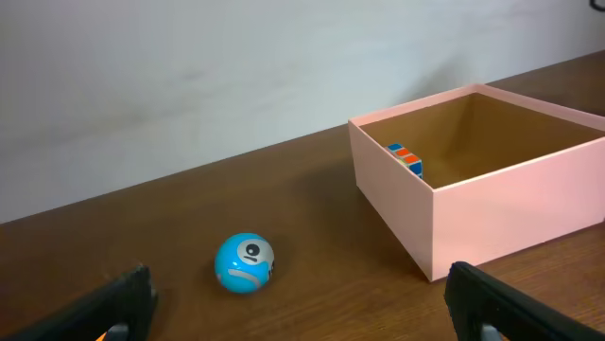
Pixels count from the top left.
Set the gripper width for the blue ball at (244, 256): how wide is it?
Roughly 5.6 cm.
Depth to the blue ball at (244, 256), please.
That's 28.7 cm.
